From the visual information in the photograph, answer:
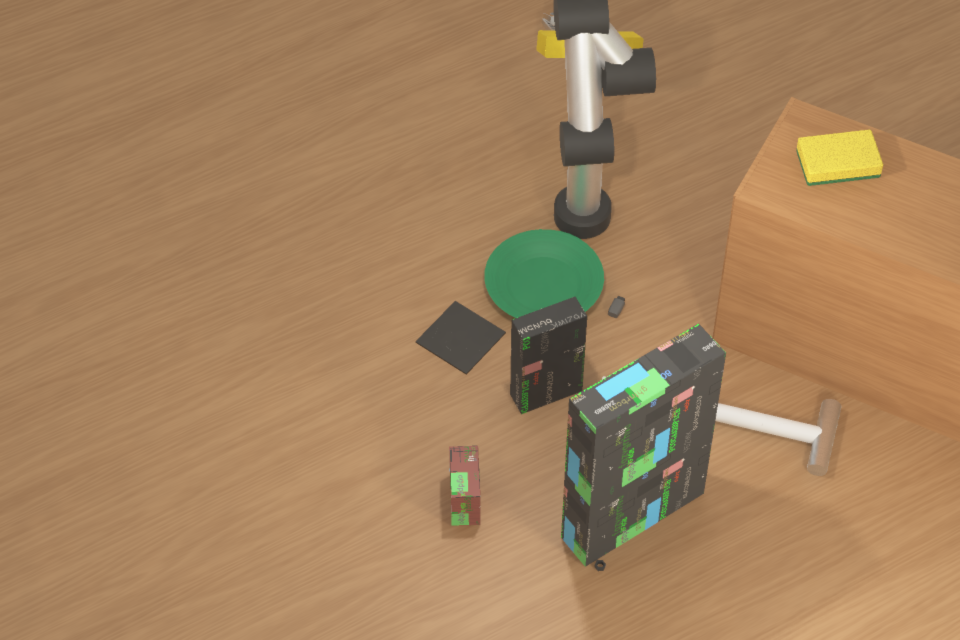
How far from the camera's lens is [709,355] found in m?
2.535

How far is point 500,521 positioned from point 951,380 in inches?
24.48

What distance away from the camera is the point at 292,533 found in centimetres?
276.2

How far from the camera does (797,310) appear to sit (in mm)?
2804

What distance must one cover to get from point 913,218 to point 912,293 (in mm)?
96

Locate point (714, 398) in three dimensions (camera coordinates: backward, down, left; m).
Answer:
(-2.608, 0.098, -0.292)

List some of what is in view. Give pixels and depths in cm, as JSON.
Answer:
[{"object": "box", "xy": [465, 485], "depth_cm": 272.2}]

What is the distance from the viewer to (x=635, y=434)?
254.4 centimetres

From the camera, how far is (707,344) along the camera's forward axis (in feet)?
8.348

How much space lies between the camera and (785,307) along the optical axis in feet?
9.225

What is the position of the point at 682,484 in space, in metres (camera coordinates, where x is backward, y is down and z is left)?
(-2.733, 0.214, -0.264)

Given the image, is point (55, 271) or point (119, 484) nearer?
point (119, 484)

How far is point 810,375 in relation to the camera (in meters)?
2.897

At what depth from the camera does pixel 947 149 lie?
124.40 inches

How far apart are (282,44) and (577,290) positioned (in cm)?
66.5

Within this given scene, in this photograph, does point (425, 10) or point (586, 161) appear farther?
point (425, 10)

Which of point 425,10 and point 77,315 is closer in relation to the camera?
point 77,315

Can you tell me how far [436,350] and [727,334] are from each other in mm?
406
